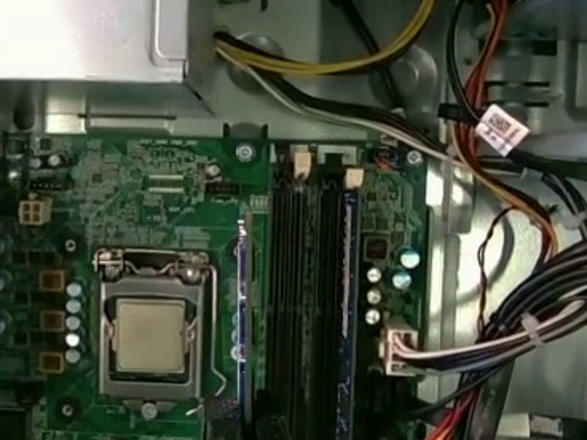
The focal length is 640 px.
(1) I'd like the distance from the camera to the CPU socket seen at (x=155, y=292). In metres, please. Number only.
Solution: 0.275
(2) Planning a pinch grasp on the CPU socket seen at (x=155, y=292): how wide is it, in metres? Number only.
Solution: 0.044
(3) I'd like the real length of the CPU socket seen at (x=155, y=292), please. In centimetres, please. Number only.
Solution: 6.6
